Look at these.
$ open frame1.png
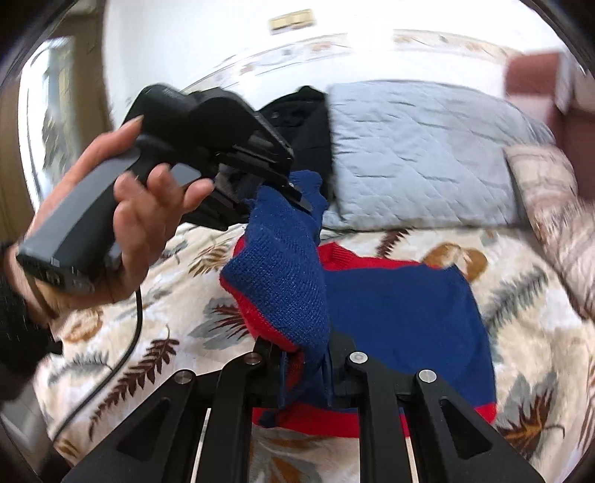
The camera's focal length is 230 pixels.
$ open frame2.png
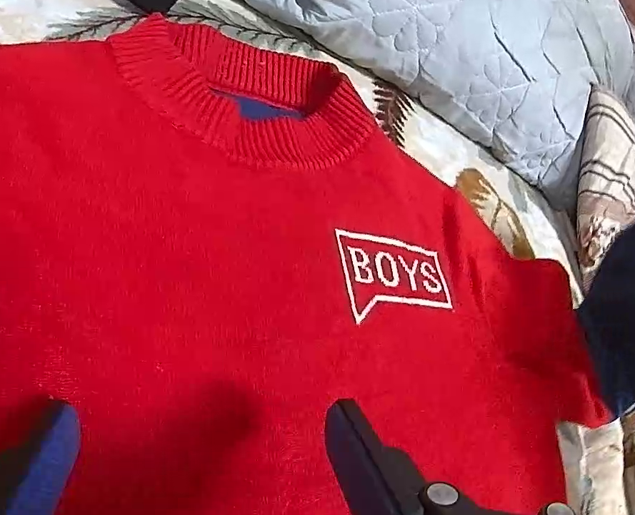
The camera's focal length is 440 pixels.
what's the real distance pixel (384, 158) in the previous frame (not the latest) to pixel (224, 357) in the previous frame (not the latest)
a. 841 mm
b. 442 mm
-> b.
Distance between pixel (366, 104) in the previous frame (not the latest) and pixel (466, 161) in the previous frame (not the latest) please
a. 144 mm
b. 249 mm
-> b.
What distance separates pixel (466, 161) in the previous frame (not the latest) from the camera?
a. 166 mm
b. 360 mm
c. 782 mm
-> b.
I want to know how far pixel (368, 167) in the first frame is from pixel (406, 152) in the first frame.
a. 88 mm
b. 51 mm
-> a.
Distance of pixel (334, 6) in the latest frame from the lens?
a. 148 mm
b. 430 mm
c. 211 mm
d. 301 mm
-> d.
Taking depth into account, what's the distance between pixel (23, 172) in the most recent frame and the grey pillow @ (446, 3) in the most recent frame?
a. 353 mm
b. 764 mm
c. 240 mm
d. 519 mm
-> a.
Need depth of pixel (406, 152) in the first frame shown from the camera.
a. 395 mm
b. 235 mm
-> a.
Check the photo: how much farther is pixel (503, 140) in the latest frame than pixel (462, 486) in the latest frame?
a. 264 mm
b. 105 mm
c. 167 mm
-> a.
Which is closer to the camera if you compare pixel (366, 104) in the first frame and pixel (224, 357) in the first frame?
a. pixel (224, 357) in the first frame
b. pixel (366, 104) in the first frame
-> a.
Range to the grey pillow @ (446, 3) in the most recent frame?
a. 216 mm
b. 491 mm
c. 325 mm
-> c.
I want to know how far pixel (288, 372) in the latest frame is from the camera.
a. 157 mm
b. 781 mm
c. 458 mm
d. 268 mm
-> a.
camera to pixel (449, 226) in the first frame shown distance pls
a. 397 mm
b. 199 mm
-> a.
